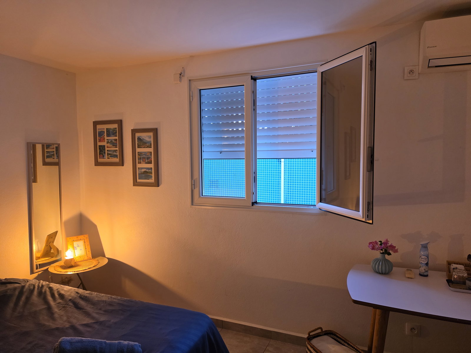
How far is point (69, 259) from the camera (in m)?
2.902
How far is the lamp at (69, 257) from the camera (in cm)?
295.1
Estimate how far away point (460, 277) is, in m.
1.845
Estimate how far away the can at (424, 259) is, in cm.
201.5
